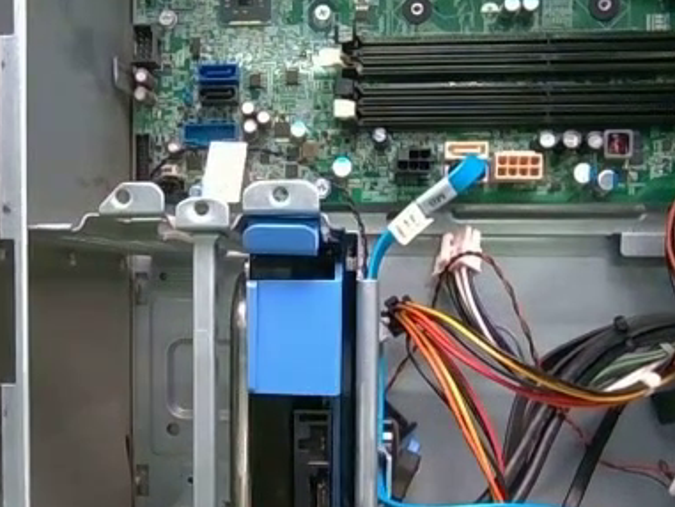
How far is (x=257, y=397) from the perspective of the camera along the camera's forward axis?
0.16 metres

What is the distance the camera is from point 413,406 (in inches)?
12.16

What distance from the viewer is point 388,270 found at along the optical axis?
0.31 m

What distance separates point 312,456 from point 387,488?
0.07 metres

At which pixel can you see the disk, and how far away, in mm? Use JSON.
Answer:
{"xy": [296, 341], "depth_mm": 157}

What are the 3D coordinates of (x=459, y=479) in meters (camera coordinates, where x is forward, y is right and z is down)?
(0.307, 0.054, 0.100)

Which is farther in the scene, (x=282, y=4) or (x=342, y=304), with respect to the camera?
(x=282, y=4)

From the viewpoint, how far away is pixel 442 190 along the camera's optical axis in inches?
9.77

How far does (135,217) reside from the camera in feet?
0.54

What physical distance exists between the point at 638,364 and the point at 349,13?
0.18m

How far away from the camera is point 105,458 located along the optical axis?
258 millimetres

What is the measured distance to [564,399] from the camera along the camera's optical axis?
238 millimetres

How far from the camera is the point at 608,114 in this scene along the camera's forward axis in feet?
0.96

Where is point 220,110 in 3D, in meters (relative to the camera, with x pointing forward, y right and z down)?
(0.298, -0.050, -0.060)

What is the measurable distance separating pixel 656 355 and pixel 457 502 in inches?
4.08

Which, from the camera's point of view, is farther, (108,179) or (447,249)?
(447,249)

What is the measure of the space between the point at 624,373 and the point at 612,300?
0.157ft

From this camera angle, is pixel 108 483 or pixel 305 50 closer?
pixel 108 483
